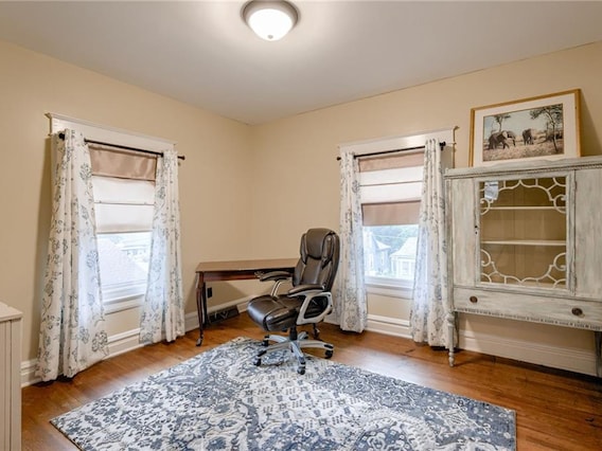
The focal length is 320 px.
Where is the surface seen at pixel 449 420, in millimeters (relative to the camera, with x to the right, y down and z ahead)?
(877, 1153, 1888)

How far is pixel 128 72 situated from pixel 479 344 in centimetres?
399

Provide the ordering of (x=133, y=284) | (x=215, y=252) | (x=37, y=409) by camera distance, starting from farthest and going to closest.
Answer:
(x=215, y=252)
(x=133, y=284)
(x=37, y=409)

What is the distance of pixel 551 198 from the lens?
7.60ft

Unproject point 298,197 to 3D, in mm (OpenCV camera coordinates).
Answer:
(-35, -358, 4043)

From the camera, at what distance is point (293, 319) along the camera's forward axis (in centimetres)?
258

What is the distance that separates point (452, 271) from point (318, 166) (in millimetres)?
1945

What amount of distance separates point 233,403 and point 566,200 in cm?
263

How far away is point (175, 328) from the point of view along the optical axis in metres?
3.24

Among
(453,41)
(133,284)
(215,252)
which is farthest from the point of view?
(215,252)

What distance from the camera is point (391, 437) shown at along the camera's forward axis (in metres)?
1.74

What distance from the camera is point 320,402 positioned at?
208cm

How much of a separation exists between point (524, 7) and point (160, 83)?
2934 mm

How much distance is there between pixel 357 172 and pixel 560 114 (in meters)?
1.73

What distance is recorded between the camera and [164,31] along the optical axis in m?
2.21

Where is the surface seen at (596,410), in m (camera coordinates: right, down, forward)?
(1.84, 1.15, 2.01)

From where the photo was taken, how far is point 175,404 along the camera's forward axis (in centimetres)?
206

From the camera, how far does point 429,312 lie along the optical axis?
9.78 feet

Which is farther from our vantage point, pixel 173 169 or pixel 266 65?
pixel 173 169

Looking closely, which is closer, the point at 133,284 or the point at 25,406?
the point at 25,406

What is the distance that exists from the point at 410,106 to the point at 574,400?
270cm

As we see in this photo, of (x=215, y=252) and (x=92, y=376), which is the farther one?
(x=215, y=252)

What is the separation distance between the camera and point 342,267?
11.4ft
